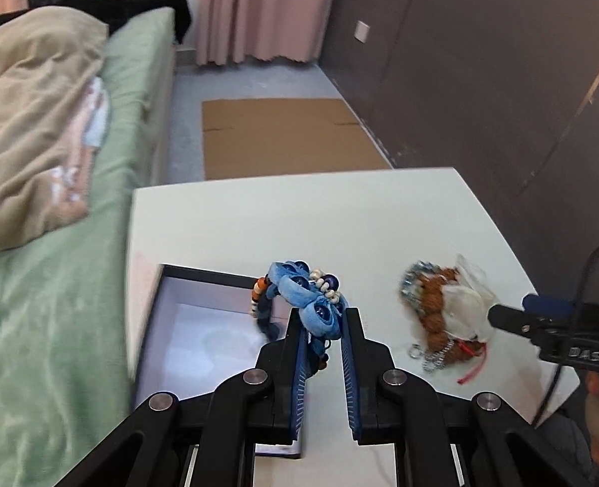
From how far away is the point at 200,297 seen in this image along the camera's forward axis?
0.747ft

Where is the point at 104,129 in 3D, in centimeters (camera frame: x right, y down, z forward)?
(-29.0, -16.3, 36.3)

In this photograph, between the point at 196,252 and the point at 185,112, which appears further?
the point at 185,112

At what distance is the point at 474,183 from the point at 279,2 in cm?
127.8

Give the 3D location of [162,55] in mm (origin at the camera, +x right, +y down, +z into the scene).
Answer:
(-389, -511, 674)

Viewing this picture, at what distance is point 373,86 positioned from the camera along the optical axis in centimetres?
114.0

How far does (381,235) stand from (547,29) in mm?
676

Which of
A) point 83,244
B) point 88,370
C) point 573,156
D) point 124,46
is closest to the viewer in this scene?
point 88,370

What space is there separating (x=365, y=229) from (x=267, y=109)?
110.0cm

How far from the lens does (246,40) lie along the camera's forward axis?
4.408 ft

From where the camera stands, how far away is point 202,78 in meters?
1.35

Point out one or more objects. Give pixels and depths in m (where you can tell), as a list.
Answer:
- open black box (200, 330): 0.231 m
- green bed (44, 340)

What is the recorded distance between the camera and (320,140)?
114.9cm

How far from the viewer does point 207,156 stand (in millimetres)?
1011

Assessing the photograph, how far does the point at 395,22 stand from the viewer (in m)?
0.91

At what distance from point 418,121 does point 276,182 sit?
31.84 inches

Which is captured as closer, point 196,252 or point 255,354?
point 255,354

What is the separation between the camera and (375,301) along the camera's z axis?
0.897 feet
